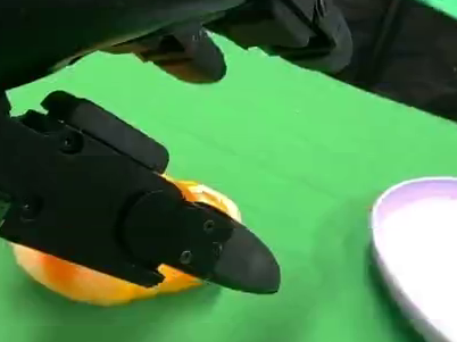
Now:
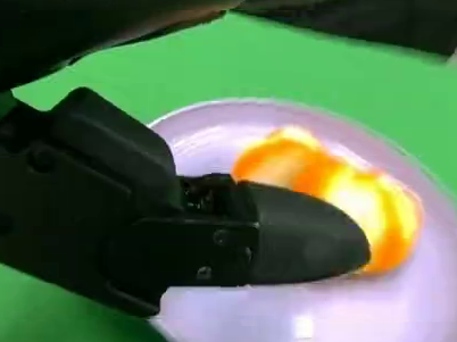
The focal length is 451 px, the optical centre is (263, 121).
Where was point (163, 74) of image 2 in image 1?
[383, 153]
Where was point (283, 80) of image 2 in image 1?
out of view
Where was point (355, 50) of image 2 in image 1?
out of view
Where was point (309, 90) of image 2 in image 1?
out of view
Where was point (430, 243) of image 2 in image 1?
out of view
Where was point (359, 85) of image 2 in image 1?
out of view
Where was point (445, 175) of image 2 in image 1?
out of view
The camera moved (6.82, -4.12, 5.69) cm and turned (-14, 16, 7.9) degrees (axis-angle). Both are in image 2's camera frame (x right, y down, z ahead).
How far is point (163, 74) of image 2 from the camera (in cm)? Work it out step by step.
In image 1: (383, 153)
Lens distortion: small
Without the rotation = (383, 153) rotated by (14, -16, -7.9) degrees = (251, 34)
Disparity in x = 251 - 163 = 88 px
Pixels from centre = 251 - 263 = -12 px
Depth = (focal length * move right - pixels from centre * move ahead) / disparity = (451 * 6.82 - (-12) * 5.69) / 88 = (3075.82 - (-68.28)) / 88 = 3144.1 / 88 = 35.7 cm
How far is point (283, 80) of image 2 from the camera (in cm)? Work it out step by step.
In image 1: out of view, so can't triangulate
Estimated depth ≈ 39.5 cm
